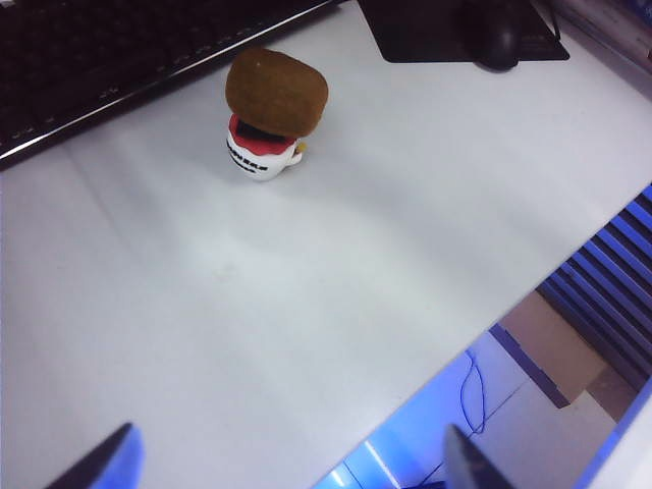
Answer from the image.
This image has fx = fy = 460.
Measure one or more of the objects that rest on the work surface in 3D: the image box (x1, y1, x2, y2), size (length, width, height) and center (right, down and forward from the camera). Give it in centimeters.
1. small plush toy: [225, 48, 328, 180]; [6.6, 3.4, 10.7]; [-3.9, -8.4, 34.5] cm

